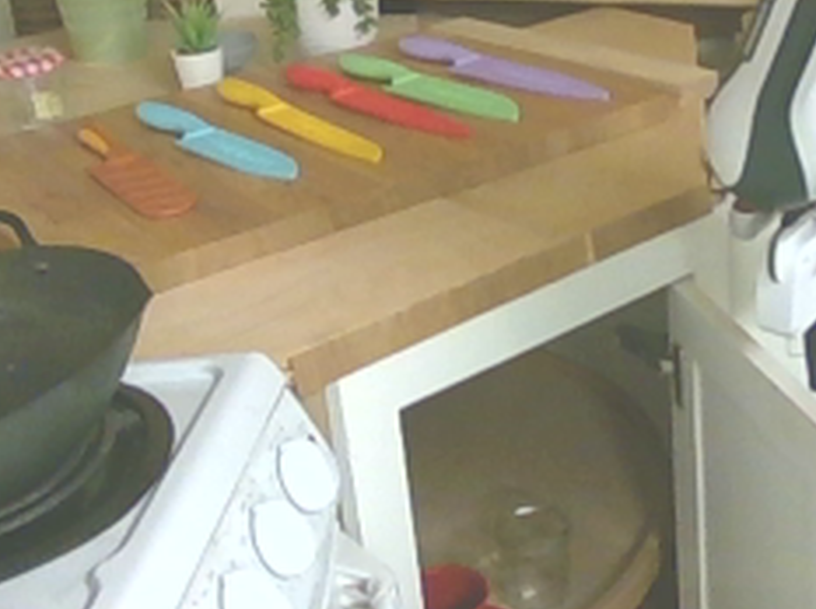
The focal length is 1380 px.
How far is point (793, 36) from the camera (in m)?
0.841
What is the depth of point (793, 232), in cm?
102.8
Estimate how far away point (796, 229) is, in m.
1.032
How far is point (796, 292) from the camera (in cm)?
102.4
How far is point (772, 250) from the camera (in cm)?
100.9
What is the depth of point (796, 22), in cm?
83.5
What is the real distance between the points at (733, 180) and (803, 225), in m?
0.136
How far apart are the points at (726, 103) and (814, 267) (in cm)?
19.0
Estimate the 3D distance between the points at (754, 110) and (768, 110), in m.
0.012
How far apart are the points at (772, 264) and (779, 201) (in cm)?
10.5
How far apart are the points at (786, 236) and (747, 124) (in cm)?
15.1
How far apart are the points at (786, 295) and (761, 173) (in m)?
0.152
